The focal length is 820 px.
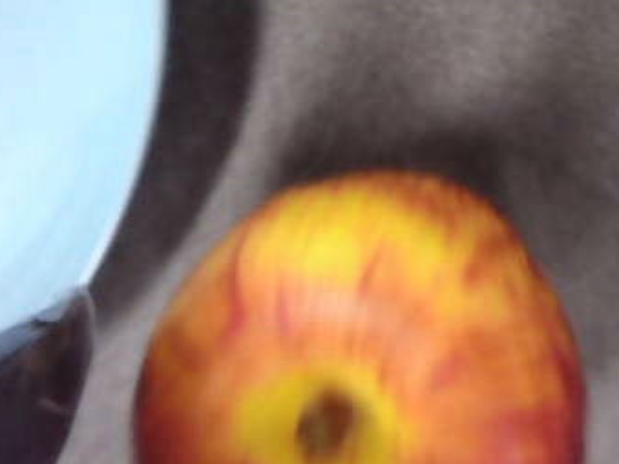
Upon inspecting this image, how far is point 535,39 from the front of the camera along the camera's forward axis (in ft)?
0.54

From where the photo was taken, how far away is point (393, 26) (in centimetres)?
16.9

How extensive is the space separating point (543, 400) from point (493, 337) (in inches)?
0.41

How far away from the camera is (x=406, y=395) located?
11.1 cm

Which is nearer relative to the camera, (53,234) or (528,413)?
(528,413)

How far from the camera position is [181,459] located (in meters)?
0.12

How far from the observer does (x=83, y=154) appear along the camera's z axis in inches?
6.72

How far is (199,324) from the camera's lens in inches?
4.69

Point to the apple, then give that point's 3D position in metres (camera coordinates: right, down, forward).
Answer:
(358, 362), at (0.007, 0.017, 0.112)

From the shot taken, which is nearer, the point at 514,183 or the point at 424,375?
the point at 424,375

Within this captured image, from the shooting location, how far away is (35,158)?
0.17 metres

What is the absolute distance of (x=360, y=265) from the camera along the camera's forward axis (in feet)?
0.37

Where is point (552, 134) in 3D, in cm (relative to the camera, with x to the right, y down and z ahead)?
(5.0, -2.0, 16.6)

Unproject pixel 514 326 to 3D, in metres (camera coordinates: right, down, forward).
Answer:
(0.027, 0.012, 0.108)

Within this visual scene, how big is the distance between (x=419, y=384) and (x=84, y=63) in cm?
10.1

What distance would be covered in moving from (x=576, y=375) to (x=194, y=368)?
5.2 cm

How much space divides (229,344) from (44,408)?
26 millimetres
